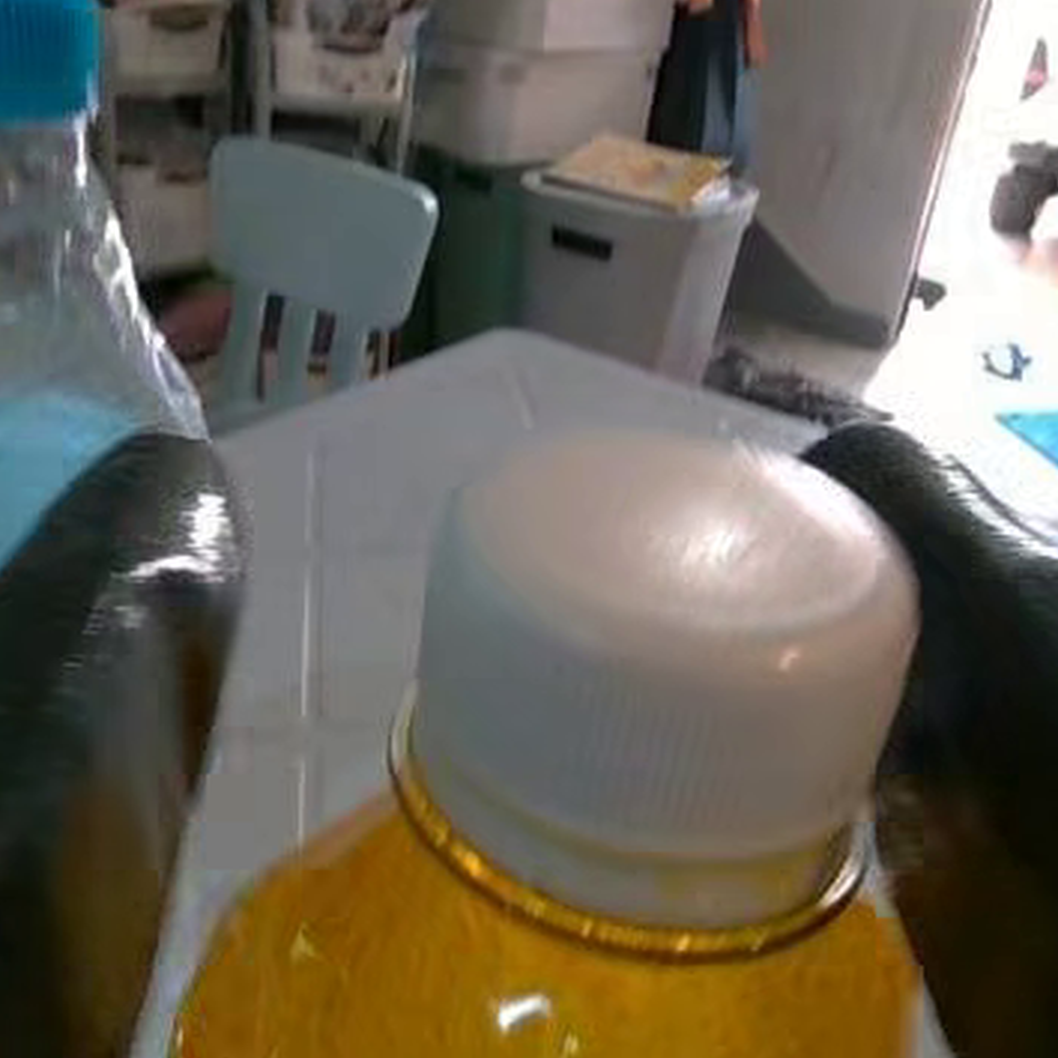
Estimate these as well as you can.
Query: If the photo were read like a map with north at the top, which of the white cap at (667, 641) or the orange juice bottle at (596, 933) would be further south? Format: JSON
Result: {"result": "the orange juice bottle"}
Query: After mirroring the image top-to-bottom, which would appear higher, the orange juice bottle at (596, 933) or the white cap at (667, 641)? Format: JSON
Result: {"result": "the orange juice bottle"}
